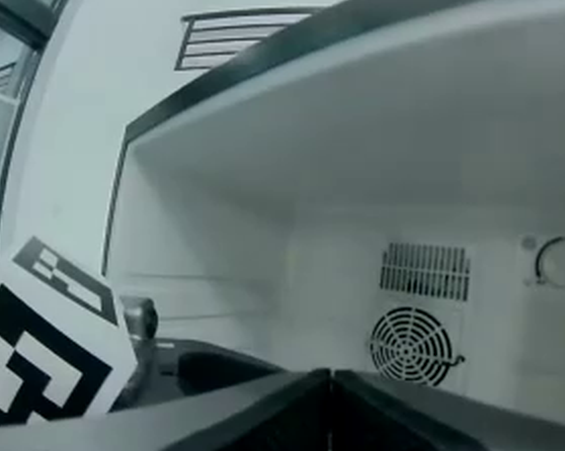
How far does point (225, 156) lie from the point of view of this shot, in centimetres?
21.7 centimetres
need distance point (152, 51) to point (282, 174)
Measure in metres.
3.594 metres
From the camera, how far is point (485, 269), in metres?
0.218 metres
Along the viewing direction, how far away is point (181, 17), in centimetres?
325.2 centimetres
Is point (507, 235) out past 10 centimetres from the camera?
yes
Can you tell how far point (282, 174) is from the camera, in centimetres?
24.1 centimetres
